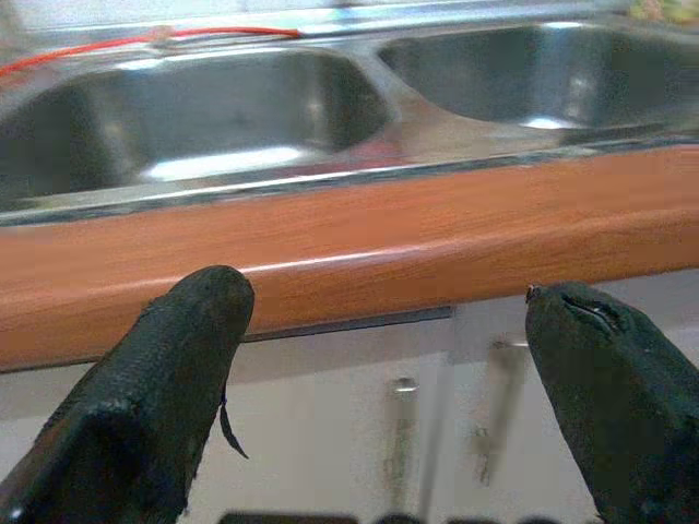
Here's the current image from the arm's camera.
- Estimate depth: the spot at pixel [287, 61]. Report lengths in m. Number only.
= 0.572
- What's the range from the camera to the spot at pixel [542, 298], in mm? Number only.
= 95
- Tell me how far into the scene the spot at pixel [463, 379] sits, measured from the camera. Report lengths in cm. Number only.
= 25.7
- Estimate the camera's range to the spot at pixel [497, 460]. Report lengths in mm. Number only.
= 323
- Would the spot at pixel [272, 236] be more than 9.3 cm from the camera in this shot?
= Yes.
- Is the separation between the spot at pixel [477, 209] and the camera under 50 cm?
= Yes.
